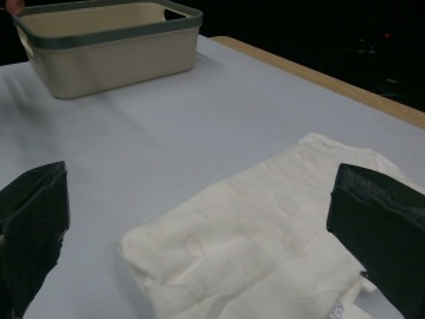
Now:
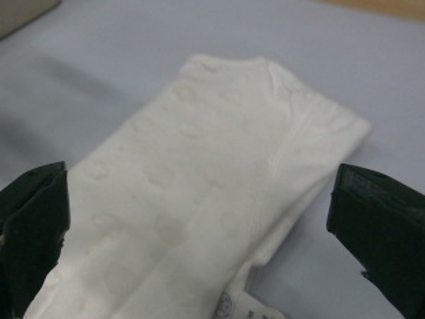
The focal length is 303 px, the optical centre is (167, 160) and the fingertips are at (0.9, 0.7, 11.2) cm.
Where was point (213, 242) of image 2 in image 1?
[328, 263]
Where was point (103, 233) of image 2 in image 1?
[240, 231]
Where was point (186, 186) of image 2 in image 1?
[308, 219]
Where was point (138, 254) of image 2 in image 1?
[267, 254]
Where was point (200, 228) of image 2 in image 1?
[316, 251]
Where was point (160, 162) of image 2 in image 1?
[288, 196]
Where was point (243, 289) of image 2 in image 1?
[354, 302]
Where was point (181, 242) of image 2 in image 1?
[300, 256]
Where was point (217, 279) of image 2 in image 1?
[332, 289]
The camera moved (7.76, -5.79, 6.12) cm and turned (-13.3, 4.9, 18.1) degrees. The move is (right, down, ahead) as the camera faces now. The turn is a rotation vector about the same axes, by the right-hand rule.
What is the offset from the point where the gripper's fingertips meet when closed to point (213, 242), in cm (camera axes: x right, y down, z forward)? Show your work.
Match in image 1: (328, 263)
Lens distortion: small
Corrected for the turn = (328, 263) rotated by (13.3, -4.9, -18.1) degrees = (304, 141)
Shift in y = 141 - 242 = -101 px
Pixels from centre = 141 - 160 = -19 px
Depth = (focal length × move down - pixels from centre × move ahead) / shift = (303 × (-5.79) - (-19) × 6.12) / (-101) = (-1754.37 - (-116.28)) / (-101) = -1638.09 / (-101) = 16.2 cm
Right of the camera = (x - centre x) × depth / focal length = (213 - 167) × 16.2 / 303 = 2.5 cm
Down from the camera = (y - centre y) × depth / focal length = (242 - 160) × 16.2 / 303 = 4.4 cm
From the fingertips = (right, down, depth) - fingertips = (2.5, 4.4, 16.2) - (0.9, 0.7, 11.2) = (1.6, 3.7, 5.0) cm
Between the fingers? no
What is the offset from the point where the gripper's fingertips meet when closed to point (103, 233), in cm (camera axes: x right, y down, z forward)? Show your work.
Match in image 1: (240, 231)
Lens distortion: small
Corrected for the turn = (240, 231) rotated by (13.3, -4.9, -18.1) degrees = (219, 139)
Shift in x = 219 - 103 = 116 px
Pixels from centre = 219 - 167 = 52 px
Depth = (focal length × move right - pixels from centre × move ahead) / shift = (303 × 7.76 - 52 × 6.12) / 116 = (2351.28 - 318.24) / 116 = 2033.04 / 116 = 17.5 cm
Right of the camera = (x - centre x) × depth / focal length = (103 - 167) × 17.5 / 303 = -3.7 cm
Down from the camera = (y - centre y) × depth / focal length = (233 - 160) × 17.5 / 303 = 4.2 cm
From the fingertips = (right, down, depth) - fingertips = (-3.7, 4.2, 17.5) - (0.9, 0.7, 11.2) = (-4.6, 3.5, 6.3) cm
Between the fingers? no
